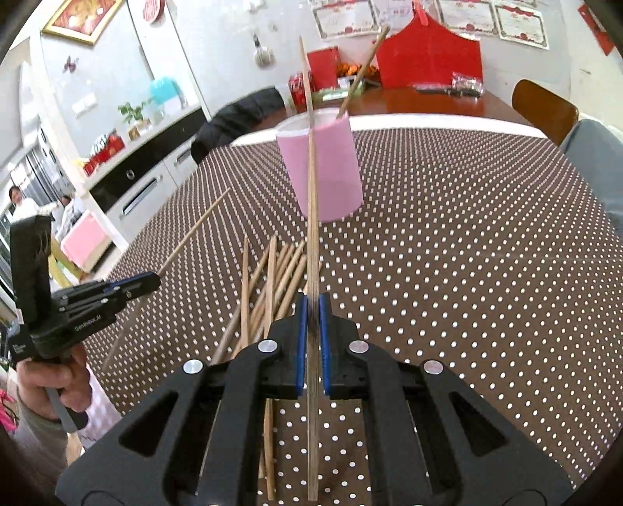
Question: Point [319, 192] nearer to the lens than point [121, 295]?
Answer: no

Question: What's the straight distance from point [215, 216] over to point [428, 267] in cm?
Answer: roughly 30.9 centimeters

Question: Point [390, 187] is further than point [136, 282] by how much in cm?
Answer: roughly 14.1 centimeters

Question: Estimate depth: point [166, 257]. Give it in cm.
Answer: roughly 31.9 centimeters

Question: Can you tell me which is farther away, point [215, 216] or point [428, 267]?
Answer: point [215, 216]

